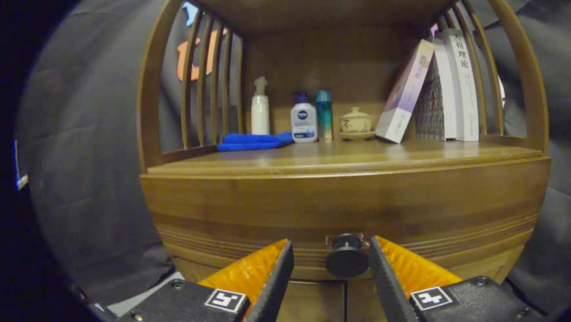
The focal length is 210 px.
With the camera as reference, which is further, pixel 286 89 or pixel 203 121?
pixel 286 89

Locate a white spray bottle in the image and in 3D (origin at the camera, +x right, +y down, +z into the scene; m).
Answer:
[259,107], at (-0.067, -0.148, 0.503)

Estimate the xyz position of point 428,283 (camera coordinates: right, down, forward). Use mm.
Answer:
(65, 71, 68)

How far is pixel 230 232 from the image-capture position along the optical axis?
21.1 cm

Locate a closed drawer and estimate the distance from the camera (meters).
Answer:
(273,210), 0.194 meters

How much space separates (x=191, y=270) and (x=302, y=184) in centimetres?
23.4

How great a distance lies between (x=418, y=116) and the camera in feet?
1.380

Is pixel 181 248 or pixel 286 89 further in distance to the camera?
pixel 286 89

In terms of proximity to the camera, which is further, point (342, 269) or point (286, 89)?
point (286, 89)

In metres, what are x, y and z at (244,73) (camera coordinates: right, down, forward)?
(-0.126, -0.276, 0.541)

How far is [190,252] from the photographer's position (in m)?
0.235

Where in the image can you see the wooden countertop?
[351,159]

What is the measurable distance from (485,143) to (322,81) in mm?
407

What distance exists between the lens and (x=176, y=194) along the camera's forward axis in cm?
22.5

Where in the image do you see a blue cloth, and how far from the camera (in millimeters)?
(253, 142), 416 millimeters

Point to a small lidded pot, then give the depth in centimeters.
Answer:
[357, 121], 41.1 centimeters

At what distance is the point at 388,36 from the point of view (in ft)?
1.377

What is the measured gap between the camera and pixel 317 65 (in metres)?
0.490

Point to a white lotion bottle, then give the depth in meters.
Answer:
[303,122], 0.483 meters

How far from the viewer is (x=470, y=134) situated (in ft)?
0.850

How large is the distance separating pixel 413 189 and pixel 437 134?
25.8 cm

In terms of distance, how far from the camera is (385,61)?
439 mm

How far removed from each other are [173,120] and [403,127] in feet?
3.521
